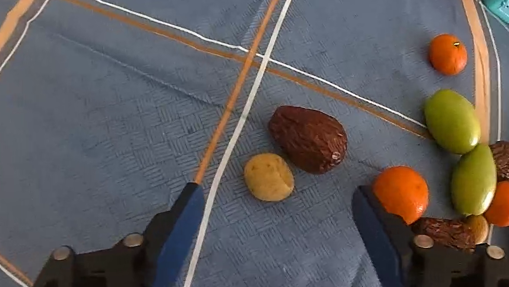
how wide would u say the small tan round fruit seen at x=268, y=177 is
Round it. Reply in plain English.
For the small tan round fruit seen at x=268, y=177, the width is 3 cm.
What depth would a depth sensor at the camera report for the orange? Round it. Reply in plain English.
In camera coordinates, the orange has a depth of 13 cm.
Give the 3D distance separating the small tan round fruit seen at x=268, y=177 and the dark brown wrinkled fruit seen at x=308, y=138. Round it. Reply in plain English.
distance from the small tan round fruit seen at x=268, y=177 to the dark brown wrinkled fruit seen at x=308, y=138 is roughly 3 cm
